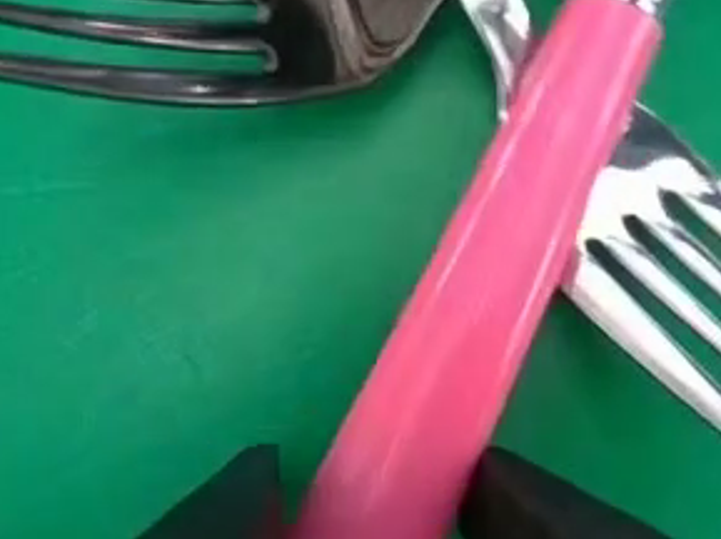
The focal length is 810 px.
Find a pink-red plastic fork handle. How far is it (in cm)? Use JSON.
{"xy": [435, 388], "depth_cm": 8.9}
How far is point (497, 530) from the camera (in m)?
0.093
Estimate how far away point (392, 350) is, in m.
0.092
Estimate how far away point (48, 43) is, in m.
0.104
